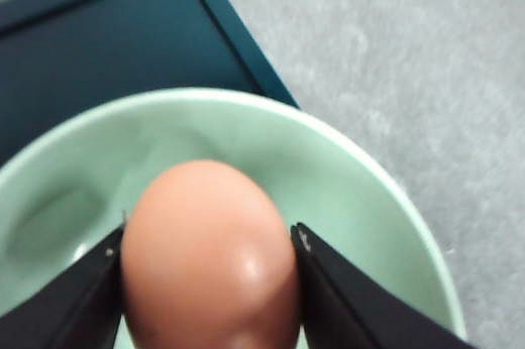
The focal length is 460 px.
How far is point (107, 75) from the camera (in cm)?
19.2
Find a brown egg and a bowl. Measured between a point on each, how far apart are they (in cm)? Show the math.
Brown egg: at (209, 264), depth ~ 9.7 cm
Bowl: at (68, 189), depth ~ 14.8 cm
Difference in the image plane ~ 4.7 cm
Depth difference = 14.8 - 9.7 = 5.1 cm
Straight-line distance = sqrt(difference in the image plane**2 + depth difference**2) = sqrt(4.7**2 + 5.1**2) = 6.9 cm
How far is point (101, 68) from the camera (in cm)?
19.3
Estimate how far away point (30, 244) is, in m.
0.145
